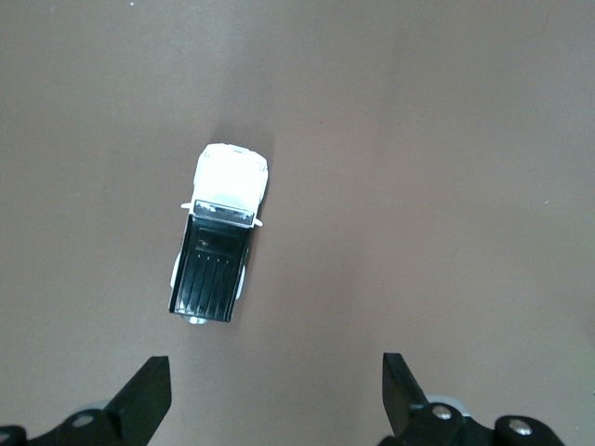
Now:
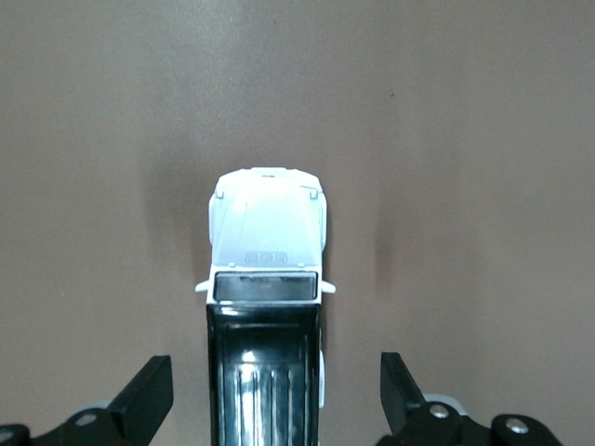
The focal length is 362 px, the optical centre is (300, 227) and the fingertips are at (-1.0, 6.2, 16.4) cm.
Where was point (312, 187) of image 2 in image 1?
[262, 164]
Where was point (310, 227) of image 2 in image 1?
[256, 187]
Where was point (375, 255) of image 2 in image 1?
[289, 215]
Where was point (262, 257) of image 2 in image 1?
[224, 197]
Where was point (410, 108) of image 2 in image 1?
[331, 132]
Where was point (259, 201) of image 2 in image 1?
[229, 164]
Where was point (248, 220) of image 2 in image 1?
[220, 174]
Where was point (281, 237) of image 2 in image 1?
[237, 188]
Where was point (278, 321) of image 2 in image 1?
[227, 232]
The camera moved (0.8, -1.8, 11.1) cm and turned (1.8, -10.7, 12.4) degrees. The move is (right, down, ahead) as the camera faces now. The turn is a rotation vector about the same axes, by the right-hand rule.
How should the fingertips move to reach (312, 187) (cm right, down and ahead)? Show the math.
Same point in image 1: (262, 164)
Lens distortion: small
With the camera's turn undone = (262, 164) rotated by (-1.8, 10.7, -12.4) degrees = (318, 178)
Disparity in y = 178 - 187 = -9 px, too small to triangulate
Estimated depth: about 15.7 cm
Right of the camera = (x - centre x) * depth / focal length = (312 - 300) * 15.7 / 362 = 0.5 cm
Down from the camera = (y - centre y) * depth / focal length = (187 - 227) * 15.7 / 362 = -1.7 cm
Offset = (right, down, depth) - fingertips = (0.5, -1.7, 15.7) - (-1.0, 6.2, 16.4) = (1.5, -7.9, -0.7) cm
Is that point where the fingertips would close? no
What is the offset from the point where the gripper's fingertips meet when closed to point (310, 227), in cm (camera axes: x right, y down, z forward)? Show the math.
Same point in image 1: (256, 187)
Lens distortion: small
With the camera's turn undone = (256, 187) rotated by (-1.8, 10.7, -12.4) degrees = (317, 202)
Disparity in y = 202 - 227 = -25 px
Pixels from centre = 202 - 227 = -25 px
Depth = (focal length * move down - pixels from centre * move ahead) / disparity = (362 * (-1.8) - (-25) * 11.1) / (-25) = (-651.6 - (-277.5)) / (-25) = -374.1 / (-25) = 15.0 cm
Right of the camera = (x - centre x) * depth / focal length = (310 - 300) * 15.0 / 362 = 0.4 cm
Down from the camera = (y - centre y) * depth / focal length = (227 - 227) * 15.0 / 362 = 0.0 cm
Offset = (right, down, depth) - fingertips = (0.4, 0.0, 15.0) - (-1.0, 6.2, 16.4) = (1.4, -6.2, -1.4) cm
Is that point where the fingertips would close? no
